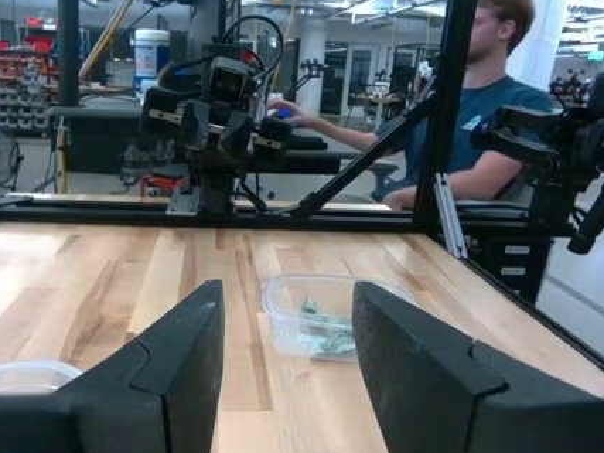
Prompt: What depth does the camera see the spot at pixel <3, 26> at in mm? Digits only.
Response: 3482

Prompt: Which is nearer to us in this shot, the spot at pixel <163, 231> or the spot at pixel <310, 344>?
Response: spot at pixel <310, 344>

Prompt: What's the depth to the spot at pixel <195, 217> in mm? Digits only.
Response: 687

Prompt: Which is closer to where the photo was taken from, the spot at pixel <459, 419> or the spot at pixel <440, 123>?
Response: spot at pixel <459, 419>

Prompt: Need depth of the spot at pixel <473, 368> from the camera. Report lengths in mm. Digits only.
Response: 69

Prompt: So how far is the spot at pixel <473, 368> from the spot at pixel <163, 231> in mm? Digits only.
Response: 616

